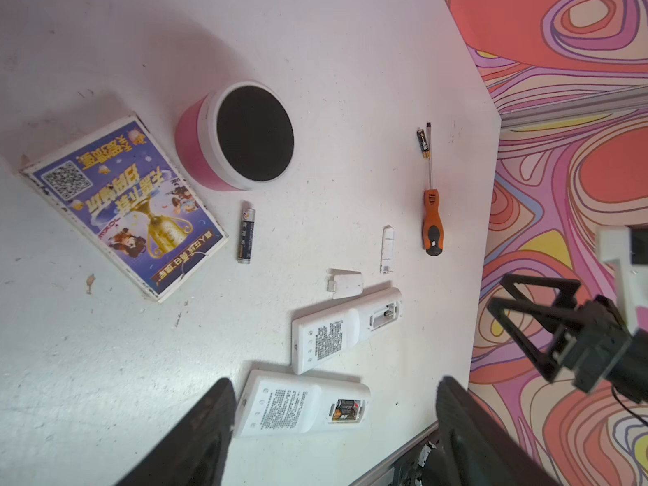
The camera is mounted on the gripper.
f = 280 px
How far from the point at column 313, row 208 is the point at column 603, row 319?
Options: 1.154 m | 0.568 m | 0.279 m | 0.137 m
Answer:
0.279 m
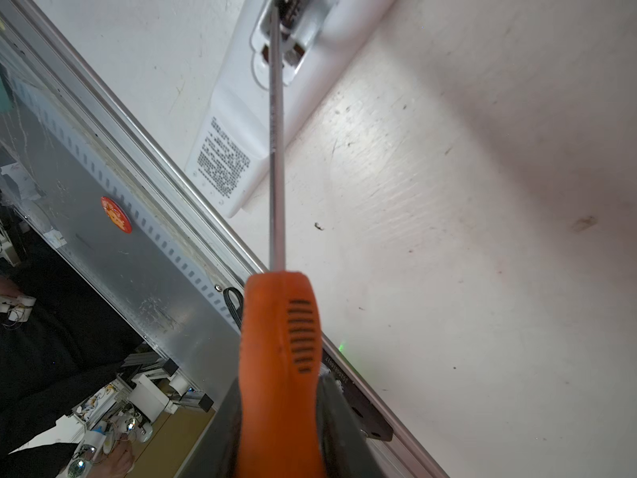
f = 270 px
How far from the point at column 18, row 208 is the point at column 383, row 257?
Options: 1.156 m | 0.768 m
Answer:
0.768 m
